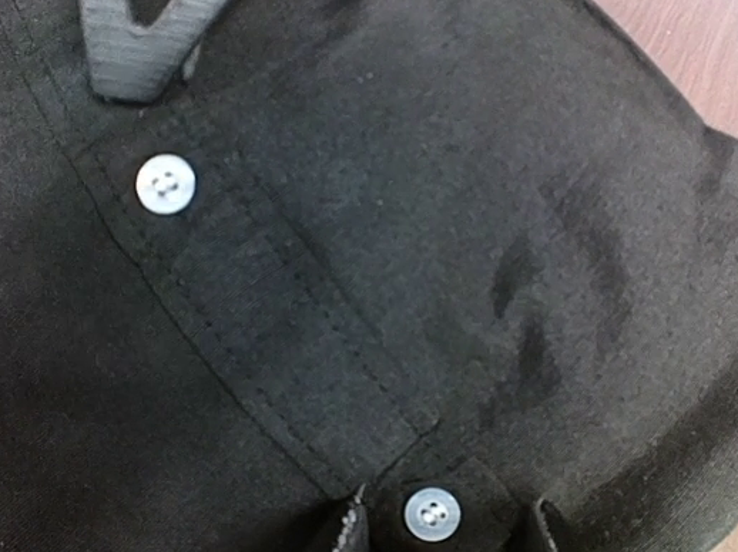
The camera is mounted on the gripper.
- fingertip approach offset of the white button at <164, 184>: 4.3 cm.
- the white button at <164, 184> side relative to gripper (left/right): Left.
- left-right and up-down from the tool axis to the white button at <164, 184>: 7.2 cm left, 6.4 cm up.
